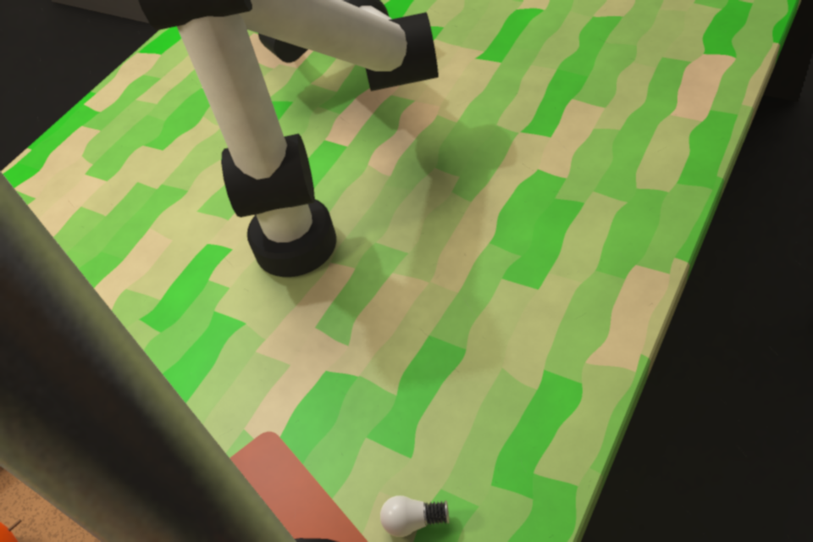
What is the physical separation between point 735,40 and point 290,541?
788 mm

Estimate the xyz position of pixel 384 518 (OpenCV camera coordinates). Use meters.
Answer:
(-0.016, 0.178, 0.567)

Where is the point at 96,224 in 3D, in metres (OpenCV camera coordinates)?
(-0.332, -0.050, 0.844)

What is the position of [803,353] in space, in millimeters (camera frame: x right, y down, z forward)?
(652, 136, 1293)

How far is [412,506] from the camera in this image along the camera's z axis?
1.864 feet

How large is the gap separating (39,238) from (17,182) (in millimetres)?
819

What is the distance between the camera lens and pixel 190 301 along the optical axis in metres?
0.756

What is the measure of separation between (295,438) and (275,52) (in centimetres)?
43.8

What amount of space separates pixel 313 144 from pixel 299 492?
41.0 cm

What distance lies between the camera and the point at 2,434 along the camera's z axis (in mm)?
193

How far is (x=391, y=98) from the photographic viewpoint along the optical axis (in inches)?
35.77

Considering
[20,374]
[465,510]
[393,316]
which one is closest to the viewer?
[20,374]

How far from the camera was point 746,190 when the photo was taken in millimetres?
1533

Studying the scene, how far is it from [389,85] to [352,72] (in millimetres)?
199

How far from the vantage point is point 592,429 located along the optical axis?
2.009ft

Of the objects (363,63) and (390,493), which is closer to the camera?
(390,493)

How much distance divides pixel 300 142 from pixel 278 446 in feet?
0.863

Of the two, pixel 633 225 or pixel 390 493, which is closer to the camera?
pixel 390 493

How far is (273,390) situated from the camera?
67.8cm

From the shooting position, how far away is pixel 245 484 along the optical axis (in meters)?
0.292

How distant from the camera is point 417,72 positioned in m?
0.756

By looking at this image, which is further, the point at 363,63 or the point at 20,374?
the point at 363,63

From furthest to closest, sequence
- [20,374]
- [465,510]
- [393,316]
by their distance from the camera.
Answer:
[393,316]
[465,510]
[20,374]
